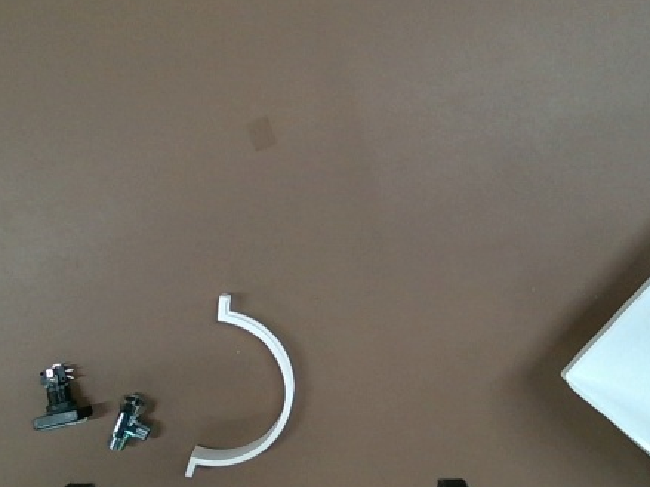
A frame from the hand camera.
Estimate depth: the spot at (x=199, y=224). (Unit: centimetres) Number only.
58.7
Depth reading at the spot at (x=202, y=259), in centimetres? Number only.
58.8
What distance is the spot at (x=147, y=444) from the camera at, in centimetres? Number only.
59.6
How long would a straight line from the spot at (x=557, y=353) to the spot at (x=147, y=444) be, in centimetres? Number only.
44.0
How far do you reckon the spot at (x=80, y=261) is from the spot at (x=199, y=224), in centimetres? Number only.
13.2
